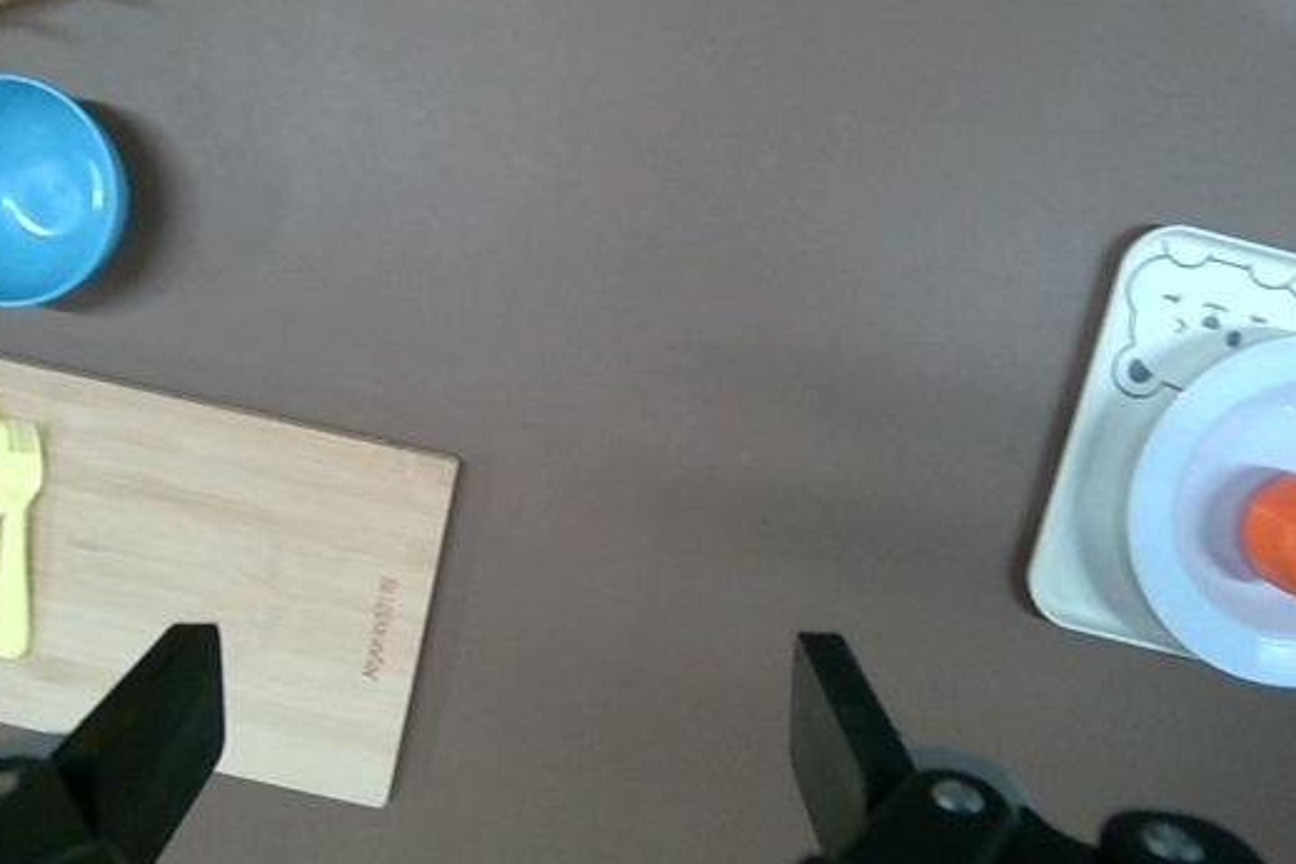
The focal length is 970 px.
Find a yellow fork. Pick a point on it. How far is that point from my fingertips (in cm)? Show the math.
Where the fingertips would meet: at (508, 686), depth ≈ 16.4 cm
Yellow fork: at (13, 530), depth ≈ 61.4 cm
Forward = object depth − fingertip depth = 61.4 − 16.4 = 45.0 cm
Right of the fingertips ≈ -34.5 cm
Down from the fingertips ≈ 7.2 cm
Distance = √(forward² + right² + down²) = √(45.0² + (-34.5)² + 7.2²) = 57.2 cm
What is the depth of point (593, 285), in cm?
61.5
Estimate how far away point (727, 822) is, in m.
0.644
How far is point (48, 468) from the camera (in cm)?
61.6
